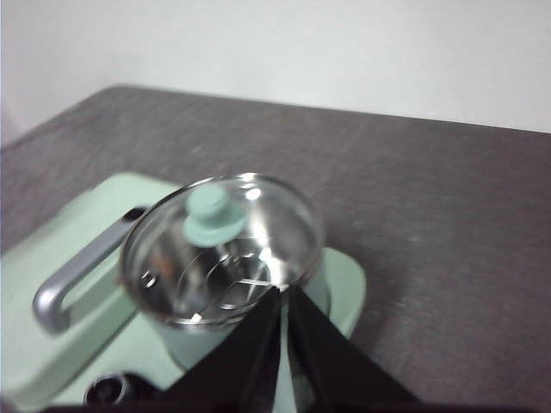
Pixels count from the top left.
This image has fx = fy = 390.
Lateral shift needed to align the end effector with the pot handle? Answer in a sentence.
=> To line the gripper up with the pot handle, it needs to move 18.3 centimetres left.
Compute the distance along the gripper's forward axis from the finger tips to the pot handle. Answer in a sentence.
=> Projected onto the approach axis, the distance from the fingertips to the pot handle comes to 16.1 centimetres.
